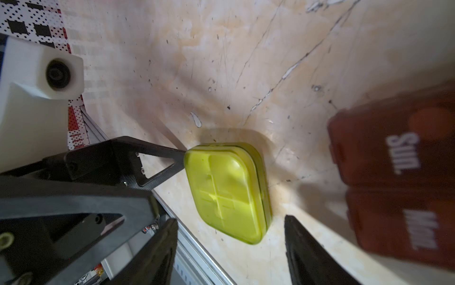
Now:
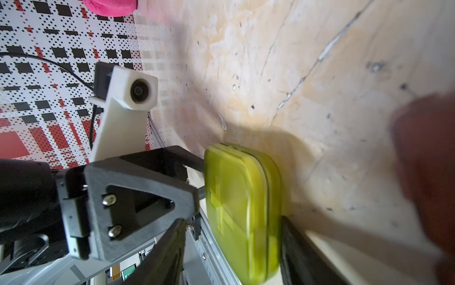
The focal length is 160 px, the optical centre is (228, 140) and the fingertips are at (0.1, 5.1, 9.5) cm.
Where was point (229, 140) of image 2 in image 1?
[204, 136]
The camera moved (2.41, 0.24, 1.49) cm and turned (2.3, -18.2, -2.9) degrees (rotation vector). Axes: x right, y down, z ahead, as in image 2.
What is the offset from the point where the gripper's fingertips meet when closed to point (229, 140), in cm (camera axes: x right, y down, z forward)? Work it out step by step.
Same point in image 1: (204, 136)
Lens distortion: small
Corrected for the turn = (204, 136) rotated by (-2.3, 18.2, 2.9) degrees = (255, 143)
Disparity in x = 255 - 229 = 26 px
Pixels from centre = 255 - 228 = 27 px
Depth = (focal length × move right - pixels from centre × move ahead) / disparity = (160 × 2.41 - 27 × 1.49) / 26 = (385.6 - 40.23) / 26 = 345.37 / 26 = 13.3 cm
Right of the camera = (x - centre x) × depth / focal length = (229 - 228) × 13.3 / 160 = 0.1 cm
Down from the camera = (y - centre y) × depth / focal length = (140 - 140) × 13.3 / 160 = 0.0 cm
Offset = (right, down, depth) - fingertips = (0.1, 0.0, 13.3) - (0.1, 5.1, 9.5) = (0.0, -5.1, 3.8) cm
Between the fingers? no
